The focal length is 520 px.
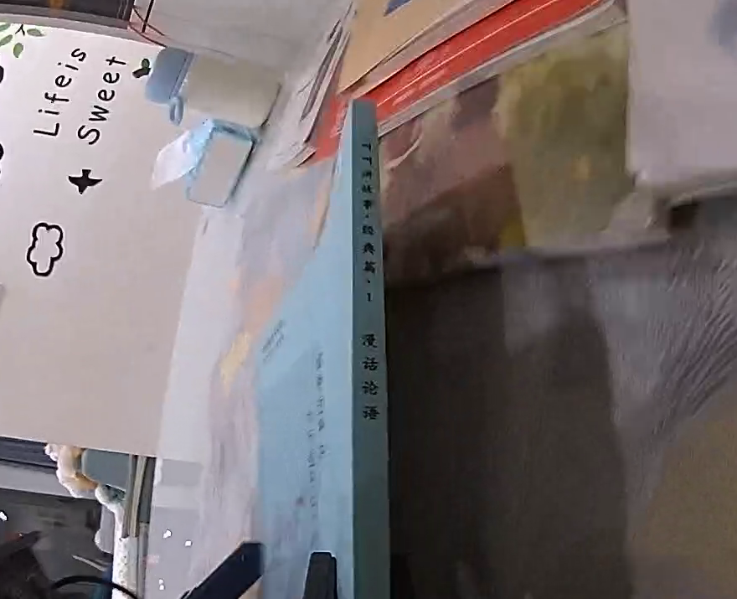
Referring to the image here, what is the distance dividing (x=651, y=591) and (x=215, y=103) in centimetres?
53.5

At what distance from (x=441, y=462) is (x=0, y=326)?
63.81 inches

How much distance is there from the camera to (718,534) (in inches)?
2.54

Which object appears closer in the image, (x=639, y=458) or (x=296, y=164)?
(x=639, y=458)

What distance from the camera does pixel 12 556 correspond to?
186 millimetres

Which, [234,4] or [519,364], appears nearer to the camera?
[519,364]

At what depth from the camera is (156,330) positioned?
4.998 ft

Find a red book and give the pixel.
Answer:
(512, 21)

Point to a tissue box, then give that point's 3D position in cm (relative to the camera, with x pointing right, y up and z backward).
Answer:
(210, 159), at (-16.6, 15.9, -53.3)

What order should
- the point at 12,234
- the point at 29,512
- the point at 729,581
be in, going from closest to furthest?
the point at 729,581
the point at 12,234
the point at 29,512

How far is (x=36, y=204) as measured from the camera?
142.4 cm

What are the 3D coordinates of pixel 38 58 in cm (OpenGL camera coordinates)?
(-117.2, 100.5, -150.7)

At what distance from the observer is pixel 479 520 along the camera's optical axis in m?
0.114

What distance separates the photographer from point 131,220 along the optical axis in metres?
1.553

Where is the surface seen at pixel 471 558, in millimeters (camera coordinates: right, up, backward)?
(25, -61, -111)

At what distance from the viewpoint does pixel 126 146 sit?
1.601 meters

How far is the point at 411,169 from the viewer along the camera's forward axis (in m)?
0.187

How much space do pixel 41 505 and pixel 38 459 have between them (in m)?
0.419

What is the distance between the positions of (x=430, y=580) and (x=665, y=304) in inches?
3.54
